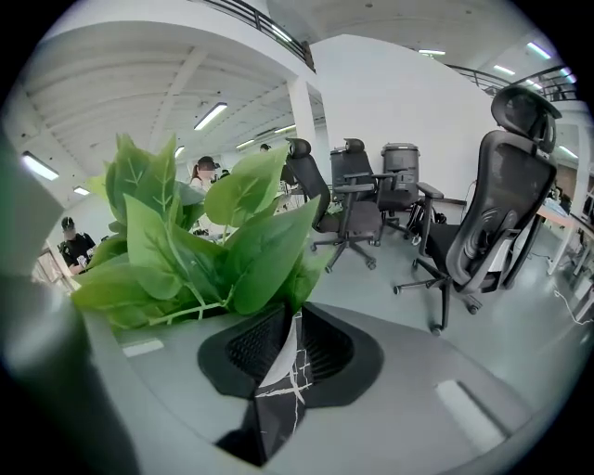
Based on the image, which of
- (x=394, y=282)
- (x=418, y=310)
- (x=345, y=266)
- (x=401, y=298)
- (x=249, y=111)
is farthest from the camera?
(x=249, y=111)

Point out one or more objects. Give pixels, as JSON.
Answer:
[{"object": "potted plant", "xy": [205, 242]}]

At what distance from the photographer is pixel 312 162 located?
1.25 metres

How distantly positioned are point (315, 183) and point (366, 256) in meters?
0.79

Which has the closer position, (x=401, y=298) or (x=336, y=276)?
(x=401, y=298)

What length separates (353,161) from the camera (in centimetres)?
137.3

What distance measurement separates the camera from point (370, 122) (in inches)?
80.89

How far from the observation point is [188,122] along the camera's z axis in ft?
7.70

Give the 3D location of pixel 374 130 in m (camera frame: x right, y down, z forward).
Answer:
(1.477, -2.005, 2.090)

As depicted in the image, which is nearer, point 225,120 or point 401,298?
point 401,298

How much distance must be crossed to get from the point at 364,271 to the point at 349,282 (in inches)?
7.45

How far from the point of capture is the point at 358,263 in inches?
48.13

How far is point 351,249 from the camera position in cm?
140.7

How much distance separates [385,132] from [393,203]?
1.93 meters

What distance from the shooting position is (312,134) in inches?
79.90

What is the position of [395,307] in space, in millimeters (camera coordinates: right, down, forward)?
(677, 489, 781)

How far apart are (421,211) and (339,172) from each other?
1393 mm

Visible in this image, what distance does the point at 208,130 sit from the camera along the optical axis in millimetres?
3249
